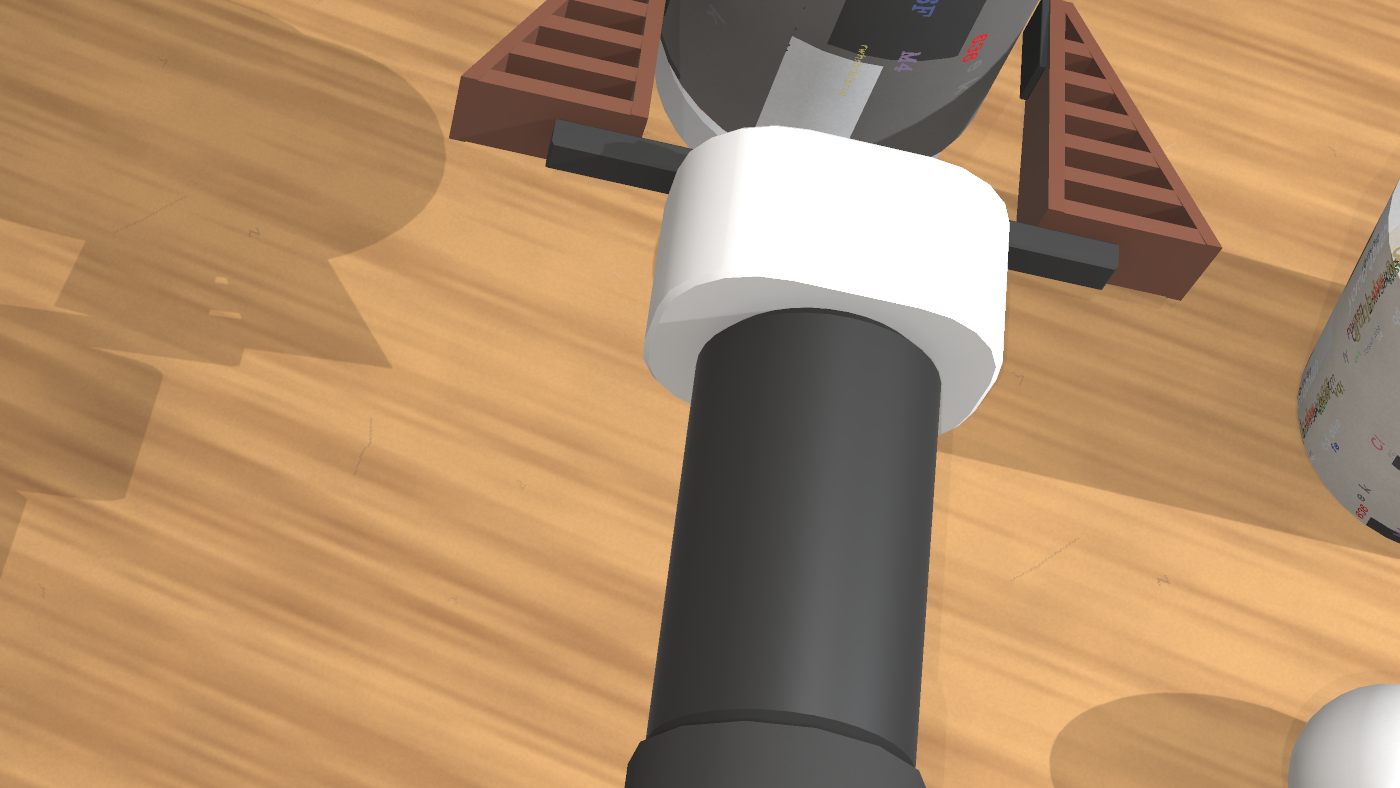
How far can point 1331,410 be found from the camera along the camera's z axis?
501mm

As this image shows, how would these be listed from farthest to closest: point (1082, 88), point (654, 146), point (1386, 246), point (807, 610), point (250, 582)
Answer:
1. point (250, 582)
2. point (1386, 246)
3. point (1082, 88)
4. point (654, 146)
5. point (807, 610)

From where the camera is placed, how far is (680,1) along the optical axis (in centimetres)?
43.7

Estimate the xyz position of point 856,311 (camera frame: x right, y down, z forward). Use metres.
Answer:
(0.027, -0.014, 0.372)

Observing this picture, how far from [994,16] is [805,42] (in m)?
0.036

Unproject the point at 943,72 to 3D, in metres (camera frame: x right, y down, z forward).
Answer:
(0.047, -0.063, 0.420)

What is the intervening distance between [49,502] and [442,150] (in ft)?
0.447

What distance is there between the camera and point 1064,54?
42.8 cm

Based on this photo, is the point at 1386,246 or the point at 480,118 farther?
the point at 1386,246

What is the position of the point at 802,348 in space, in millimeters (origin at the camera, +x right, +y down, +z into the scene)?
(17, -8, 365)

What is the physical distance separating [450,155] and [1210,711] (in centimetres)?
24.0

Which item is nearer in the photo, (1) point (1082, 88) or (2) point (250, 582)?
(1) point (1082, 88)

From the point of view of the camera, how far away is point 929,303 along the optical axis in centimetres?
36.9

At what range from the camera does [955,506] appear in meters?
0.520

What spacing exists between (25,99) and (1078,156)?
30.2 centimetres

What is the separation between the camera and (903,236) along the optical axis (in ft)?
1.227

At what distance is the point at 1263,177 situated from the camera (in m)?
0.567

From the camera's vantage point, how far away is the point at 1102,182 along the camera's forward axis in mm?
411

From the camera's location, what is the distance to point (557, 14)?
0.406 meters

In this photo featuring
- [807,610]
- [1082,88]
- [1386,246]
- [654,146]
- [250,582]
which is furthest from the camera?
[250,582]

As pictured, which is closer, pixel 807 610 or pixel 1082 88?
pixel 807 610

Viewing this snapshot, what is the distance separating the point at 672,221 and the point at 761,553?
72mm

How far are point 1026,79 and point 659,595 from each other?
153mm
